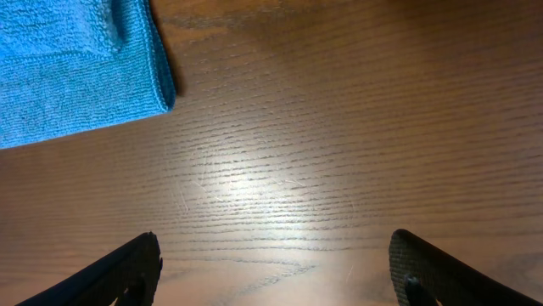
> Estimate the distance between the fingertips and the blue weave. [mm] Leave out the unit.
158
